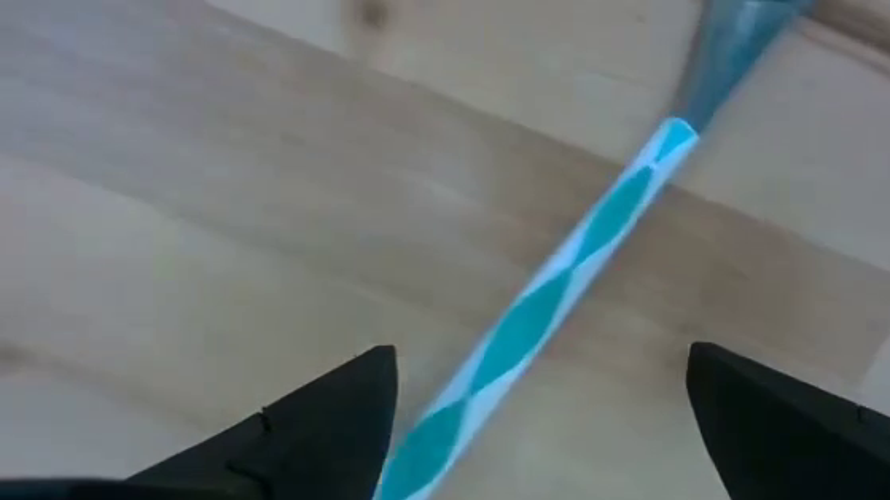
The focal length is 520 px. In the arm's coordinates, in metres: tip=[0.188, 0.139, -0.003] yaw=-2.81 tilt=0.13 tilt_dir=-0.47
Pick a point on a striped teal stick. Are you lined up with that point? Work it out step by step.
Striped teal stick: pixel (526, 333)
Where the gripper would land: (555, 352)
Offset right in the picture ~ -0.007 m
Offset up in the picture ~ 0.004 m
Picture right, in the arm's axes = (cos(yaw), sin(yaw)) = (cos(-2.81), sin(-2.81)) = (-0.946, -0.326)
Picture up, in the arm's axes = (-sin(yaw), cos(yaw)) = (0.326, -0.946)
Move = offset right * picture right + offset up * picture up = -0.007 * (-0.946, -0.326) + 0.004 * (0.326, -0.946) = (0.008, -0.002) m
New position = tip + move = (0.188, 0.139) + (0.008, -0.002) = (0.196, 0.137) m
Length of the move = sqrt(0.008**2 + (-0.002)**2) = 0.008 m
Lined up (within 0.02 m)? 0.008 < 0.02, so yes
